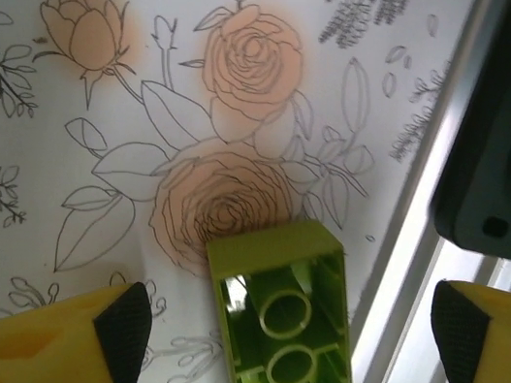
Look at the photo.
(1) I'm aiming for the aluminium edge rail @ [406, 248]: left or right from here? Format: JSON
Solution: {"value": "right"}
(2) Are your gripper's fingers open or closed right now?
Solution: They are open, with a wide gap between them.
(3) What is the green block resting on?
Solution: A flower-patterned surface
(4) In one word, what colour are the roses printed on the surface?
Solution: Orange
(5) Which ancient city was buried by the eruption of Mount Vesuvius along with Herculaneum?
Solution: Pompeii
